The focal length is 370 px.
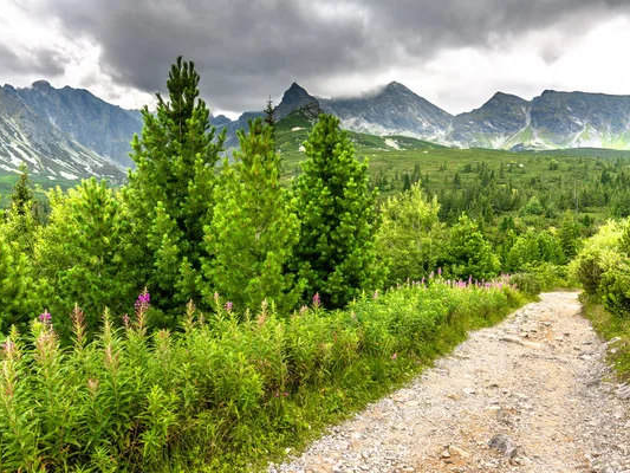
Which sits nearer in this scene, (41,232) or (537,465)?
(537,465)

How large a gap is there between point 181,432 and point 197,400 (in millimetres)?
438

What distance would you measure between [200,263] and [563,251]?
253ft

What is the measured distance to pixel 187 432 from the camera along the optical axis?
194 inches

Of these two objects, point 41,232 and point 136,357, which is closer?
point 136,357

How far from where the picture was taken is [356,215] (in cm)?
1418

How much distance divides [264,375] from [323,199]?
8.93 metres

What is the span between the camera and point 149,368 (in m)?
5.07

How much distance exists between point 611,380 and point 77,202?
16.2m

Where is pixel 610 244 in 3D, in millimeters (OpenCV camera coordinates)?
(17390, 445, 22341)

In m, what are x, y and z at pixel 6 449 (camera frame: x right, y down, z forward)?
(-3.18, 2.20, 3.71)

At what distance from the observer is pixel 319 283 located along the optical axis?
45.6 ft

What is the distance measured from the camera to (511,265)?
64.2m

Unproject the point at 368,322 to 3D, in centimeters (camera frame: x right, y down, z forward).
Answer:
(131, 212, 920)

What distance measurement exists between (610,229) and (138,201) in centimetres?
3227

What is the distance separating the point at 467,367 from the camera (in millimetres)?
10239

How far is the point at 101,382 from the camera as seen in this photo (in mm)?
4451

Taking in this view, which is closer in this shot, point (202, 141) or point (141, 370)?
point (141, 370)

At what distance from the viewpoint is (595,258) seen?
72.4ft

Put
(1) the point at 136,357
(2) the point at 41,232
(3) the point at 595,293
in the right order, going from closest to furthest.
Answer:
(1) the point at 136,357 → (3) the point at 595,293 → (2) the point at 41,232

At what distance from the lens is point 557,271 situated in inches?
1929

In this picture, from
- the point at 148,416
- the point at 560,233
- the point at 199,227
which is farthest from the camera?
the point at 560,233

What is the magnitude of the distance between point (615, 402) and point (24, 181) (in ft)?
149
